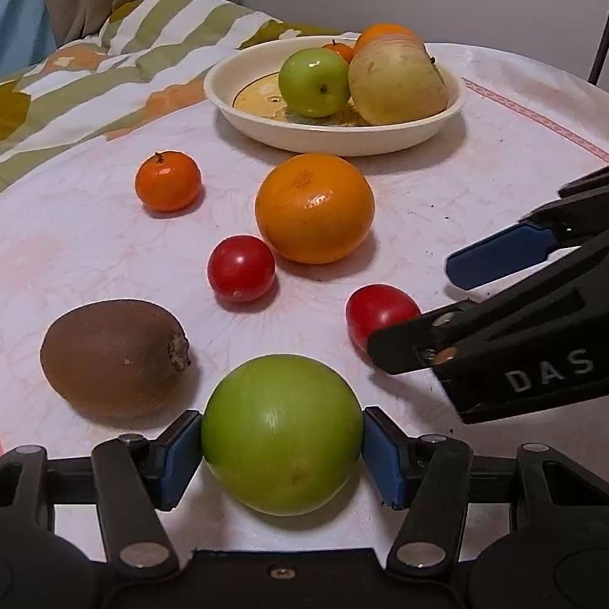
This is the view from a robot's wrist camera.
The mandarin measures 4.0 centimeters across.
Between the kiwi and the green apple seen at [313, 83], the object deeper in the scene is the green apple.
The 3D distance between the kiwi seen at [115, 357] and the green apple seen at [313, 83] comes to 23.4 centimeters.
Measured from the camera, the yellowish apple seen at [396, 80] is 25.8 centimeters away.
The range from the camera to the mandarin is 25.3 centimeters.
